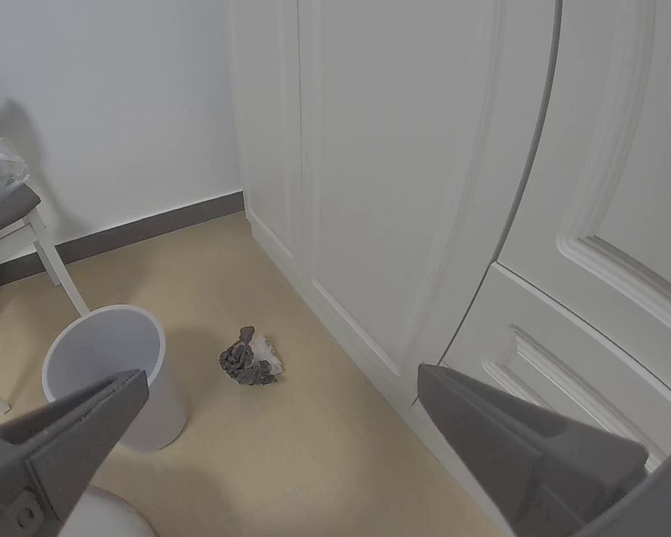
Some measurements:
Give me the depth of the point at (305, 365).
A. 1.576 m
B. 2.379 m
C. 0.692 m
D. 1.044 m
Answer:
C
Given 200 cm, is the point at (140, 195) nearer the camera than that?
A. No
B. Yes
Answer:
B
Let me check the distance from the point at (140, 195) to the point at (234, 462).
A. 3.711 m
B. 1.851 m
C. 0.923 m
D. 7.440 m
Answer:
C
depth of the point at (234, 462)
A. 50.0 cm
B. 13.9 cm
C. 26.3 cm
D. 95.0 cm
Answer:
A
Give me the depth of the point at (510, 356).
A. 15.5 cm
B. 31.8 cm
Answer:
B
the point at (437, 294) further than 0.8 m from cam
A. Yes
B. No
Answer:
B
